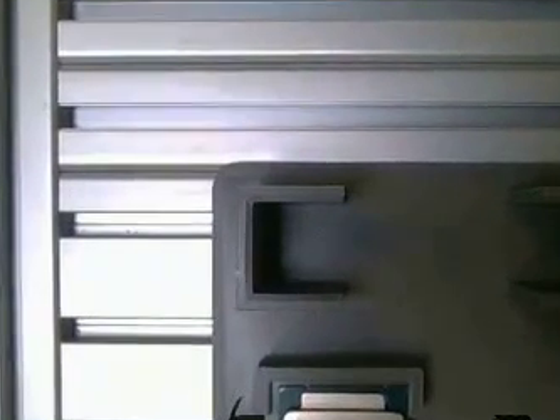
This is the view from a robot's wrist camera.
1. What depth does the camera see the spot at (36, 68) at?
25.5cm
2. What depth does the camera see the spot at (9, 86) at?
26.0cm
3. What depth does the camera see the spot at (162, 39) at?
25.1cm
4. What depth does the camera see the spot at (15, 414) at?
25.9cm
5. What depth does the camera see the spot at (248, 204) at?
20.4cm
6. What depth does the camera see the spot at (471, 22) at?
24.1cm
